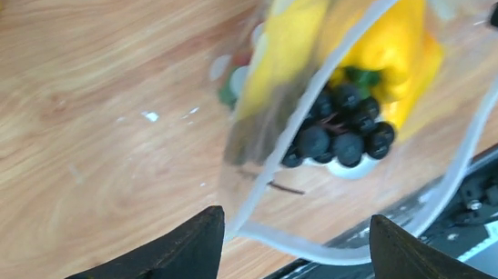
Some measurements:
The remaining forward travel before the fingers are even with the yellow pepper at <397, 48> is 11.2 cm.
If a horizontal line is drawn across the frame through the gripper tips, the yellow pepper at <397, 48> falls above it.
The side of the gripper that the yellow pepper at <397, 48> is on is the right.
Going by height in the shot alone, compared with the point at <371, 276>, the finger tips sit higher.
